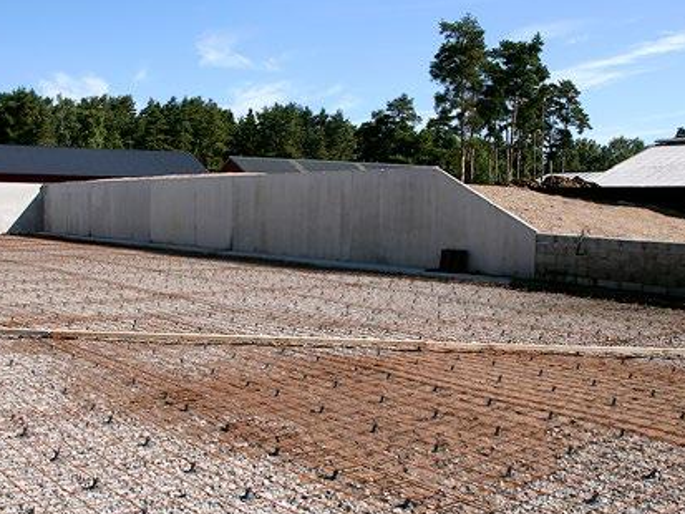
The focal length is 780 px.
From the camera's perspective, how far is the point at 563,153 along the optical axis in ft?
223

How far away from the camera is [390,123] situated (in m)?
62.9

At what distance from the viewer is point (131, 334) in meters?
8.77

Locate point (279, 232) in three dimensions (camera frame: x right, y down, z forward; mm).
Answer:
(-1790, -686, 21943)

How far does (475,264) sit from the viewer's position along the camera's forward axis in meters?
17.0

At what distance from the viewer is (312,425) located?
18.1 ft

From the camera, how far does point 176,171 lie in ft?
145

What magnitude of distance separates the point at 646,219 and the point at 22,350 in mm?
16884

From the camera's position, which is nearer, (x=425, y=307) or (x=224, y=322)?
(x=224, y=322)

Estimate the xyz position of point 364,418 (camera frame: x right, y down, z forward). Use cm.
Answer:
(16, 118, 575)

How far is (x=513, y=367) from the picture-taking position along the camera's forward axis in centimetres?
775

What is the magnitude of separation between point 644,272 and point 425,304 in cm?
411

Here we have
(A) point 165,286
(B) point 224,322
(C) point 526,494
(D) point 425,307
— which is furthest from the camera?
(A) point 165,286

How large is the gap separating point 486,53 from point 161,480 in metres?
46.9

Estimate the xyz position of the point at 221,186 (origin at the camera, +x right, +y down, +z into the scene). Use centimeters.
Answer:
(-376, -219, 2391)

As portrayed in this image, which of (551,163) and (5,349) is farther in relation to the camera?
(551,163)

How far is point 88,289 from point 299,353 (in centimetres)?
681

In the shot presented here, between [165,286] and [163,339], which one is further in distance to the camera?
[165,286]

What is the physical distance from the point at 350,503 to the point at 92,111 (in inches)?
2846

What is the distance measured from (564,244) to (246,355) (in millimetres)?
8733

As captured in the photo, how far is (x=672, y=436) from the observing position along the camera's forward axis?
5.47 m

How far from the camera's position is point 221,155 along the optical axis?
72949 millimetres

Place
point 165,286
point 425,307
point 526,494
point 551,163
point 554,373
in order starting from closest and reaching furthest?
1. point 526,494
2. point 554,373
3. point 425,307
4. point 165,286
5. point 551,163
